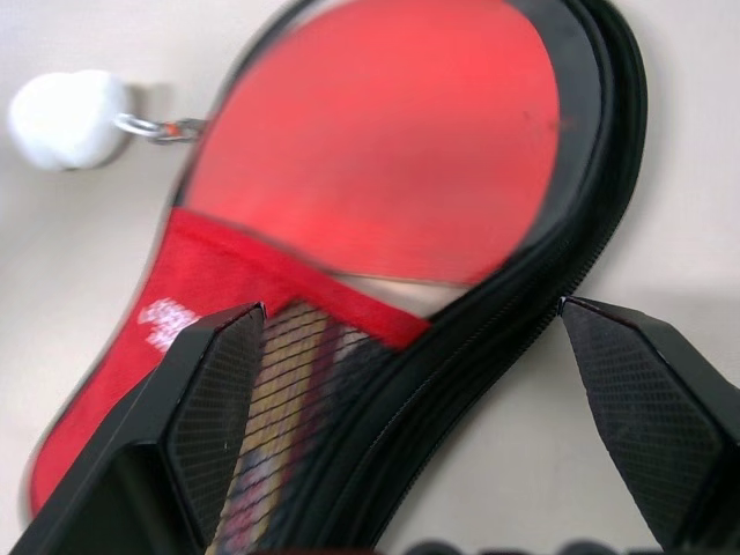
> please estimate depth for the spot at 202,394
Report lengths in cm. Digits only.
6.9
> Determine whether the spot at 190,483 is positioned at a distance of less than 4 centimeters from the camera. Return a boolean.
false
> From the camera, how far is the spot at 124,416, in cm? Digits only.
6.2
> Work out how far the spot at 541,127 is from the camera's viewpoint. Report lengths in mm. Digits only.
153
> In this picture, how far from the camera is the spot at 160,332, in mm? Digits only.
171
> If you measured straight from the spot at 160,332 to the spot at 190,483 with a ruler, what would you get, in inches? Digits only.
4.7
